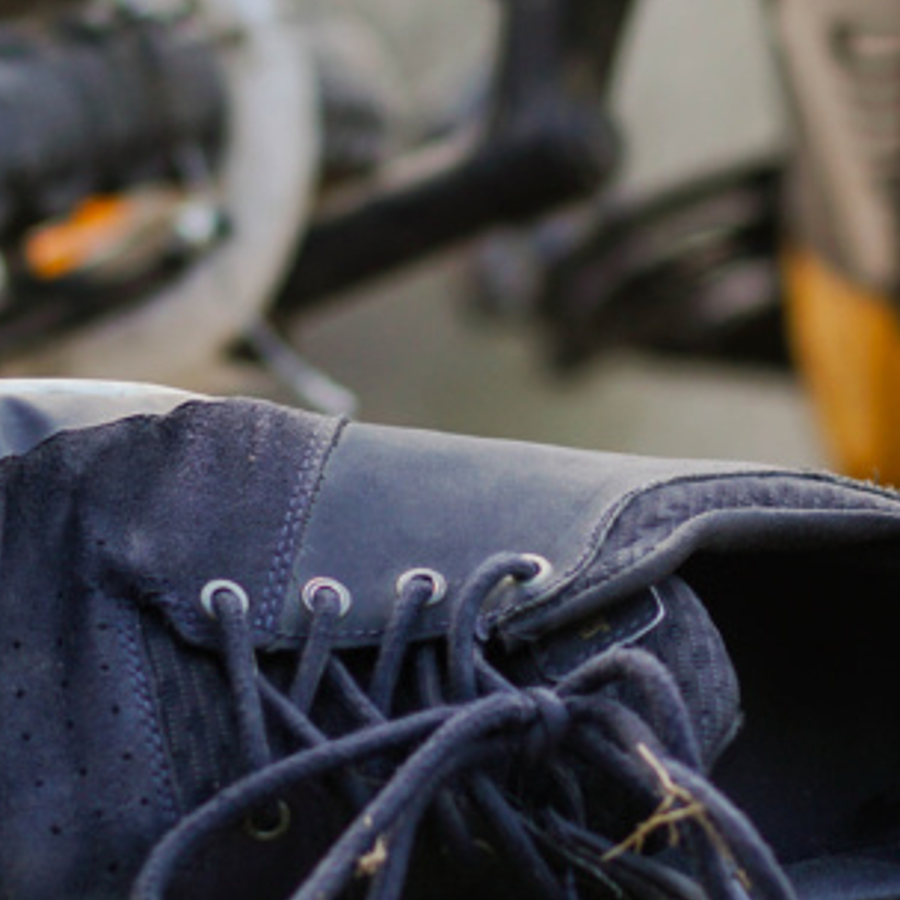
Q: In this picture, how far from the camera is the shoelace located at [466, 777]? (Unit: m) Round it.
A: It's roughly 0.58 metres from the lens.
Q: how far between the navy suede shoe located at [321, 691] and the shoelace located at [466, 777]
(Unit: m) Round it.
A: 0.03 metres
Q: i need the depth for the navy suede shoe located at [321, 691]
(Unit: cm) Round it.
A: 59 centimetres, roughly.
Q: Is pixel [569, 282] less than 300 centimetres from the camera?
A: Yes.
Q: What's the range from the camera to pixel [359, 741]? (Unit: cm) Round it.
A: 57 centimetres.
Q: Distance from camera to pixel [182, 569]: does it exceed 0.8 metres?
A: No.
